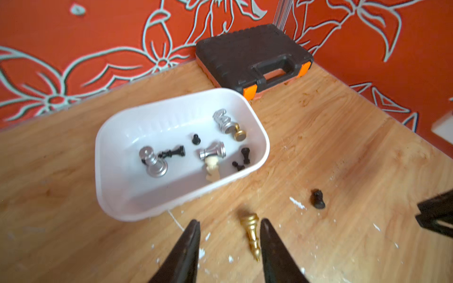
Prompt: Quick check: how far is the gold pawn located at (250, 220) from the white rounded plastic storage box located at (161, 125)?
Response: I'd say 22.2 cm.

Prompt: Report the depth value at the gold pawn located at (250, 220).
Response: It's about 23.2 cm away.

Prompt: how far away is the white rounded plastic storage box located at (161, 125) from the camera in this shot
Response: Maybe 30.2 cm.

